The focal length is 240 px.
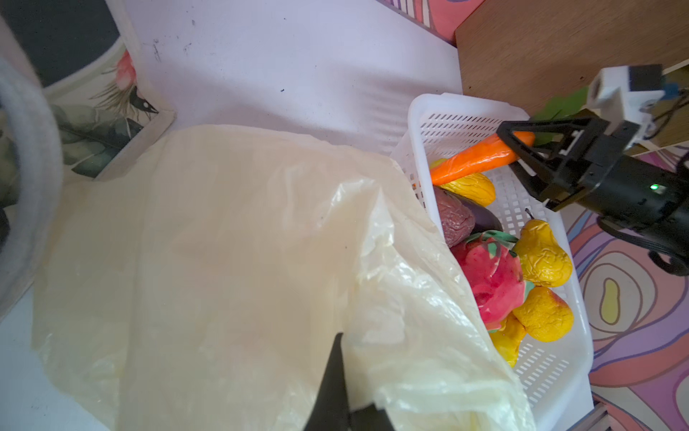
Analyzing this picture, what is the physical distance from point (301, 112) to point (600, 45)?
1.279 ft

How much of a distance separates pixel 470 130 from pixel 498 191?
0.12 meters

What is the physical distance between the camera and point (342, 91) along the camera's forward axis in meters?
0.34

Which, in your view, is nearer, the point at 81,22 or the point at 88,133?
the point at 81,22

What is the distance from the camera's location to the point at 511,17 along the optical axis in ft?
1.34

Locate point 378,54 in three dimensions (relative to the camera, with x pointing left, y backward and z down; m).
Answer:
(-0.051, -0.387, -0.237)

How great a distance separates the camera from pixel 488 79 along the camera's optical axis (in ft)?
1.43

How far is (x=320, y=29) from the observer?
33.8cm

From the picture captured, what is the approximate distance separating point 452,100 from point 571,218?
0.59 meters

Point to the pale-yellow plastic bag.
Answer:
(223, 242)

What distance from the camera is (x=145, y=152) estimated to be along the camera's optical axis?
212 millimetres

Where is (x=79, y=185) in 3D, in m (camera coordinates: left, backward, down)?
(0.207, -0.186, -0.019)

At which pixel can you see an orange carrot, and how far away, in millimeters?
(474,158), 299 millimeters

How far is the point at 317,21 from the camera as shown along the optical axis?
0.34m

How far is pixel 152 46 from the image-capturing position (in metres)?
0.23

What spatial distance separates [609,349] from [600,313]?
73 mm

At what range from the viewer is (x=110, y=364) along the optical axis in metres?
0.18

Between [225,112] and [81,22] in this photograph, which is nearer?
[81,22]

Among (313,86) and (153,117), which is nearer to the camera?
(153,117)
